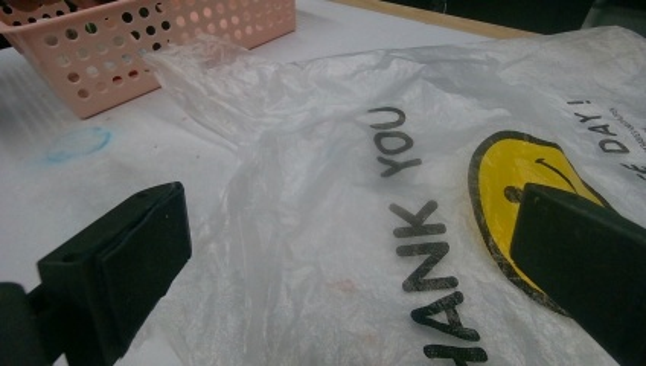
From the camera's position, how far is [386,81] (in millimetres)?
286

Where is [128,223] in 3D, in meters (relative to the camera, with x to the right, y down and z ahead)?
(-0.040, 0.008, 0.068)

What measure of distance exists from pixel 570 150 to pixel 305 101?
0.640ft

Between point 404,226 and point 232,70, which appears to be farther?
point 232,70

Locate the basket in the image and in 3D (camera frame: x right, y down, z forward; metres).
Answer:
(115, 46), at (-0.177, -0.117, 0.281)

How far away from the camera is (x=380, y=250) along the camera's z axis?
0.591 ft

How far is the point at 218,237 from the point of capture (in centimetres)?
19.3

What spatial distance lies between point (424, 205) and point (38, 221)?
24.3 centimetres

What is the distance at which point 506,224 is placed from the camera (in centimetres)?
17.9

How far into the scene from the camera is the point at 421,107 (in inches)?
10.18

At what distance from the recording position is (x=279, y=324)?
155 millimetres

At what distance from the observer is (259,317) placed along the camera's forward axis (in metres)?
0.158

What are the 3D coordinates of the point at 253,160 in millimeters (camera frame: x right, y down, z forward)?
(-49, -16, 237)

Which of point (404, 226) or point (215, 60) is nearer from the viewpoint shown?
point (404, 226)

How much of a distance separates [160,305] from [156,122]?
17.7 centimetres

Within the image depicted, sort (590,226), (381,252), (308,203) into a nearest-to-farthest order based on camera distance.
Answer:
(590,226), (381,252), (308,203)

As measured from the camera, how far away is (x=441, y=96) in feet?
0.850

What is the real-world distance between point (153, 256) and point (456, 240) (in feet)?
0.503
